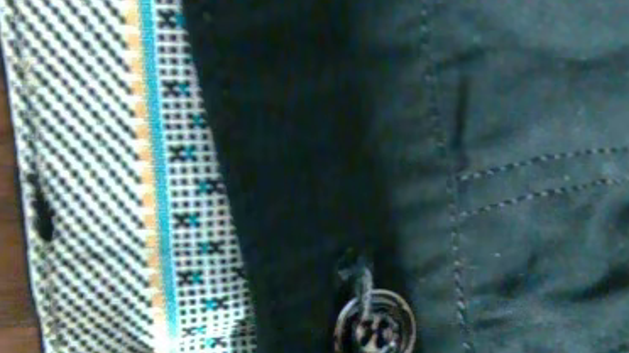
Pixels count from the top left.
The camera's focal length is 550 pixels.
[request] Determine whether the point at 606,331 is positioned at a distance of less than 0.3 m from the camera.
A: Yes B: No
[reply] A
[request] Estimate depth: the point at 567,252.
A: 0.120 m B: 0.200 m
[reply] A
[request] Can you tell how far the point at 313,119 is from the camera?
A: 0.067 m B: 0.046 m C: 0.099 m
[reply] C
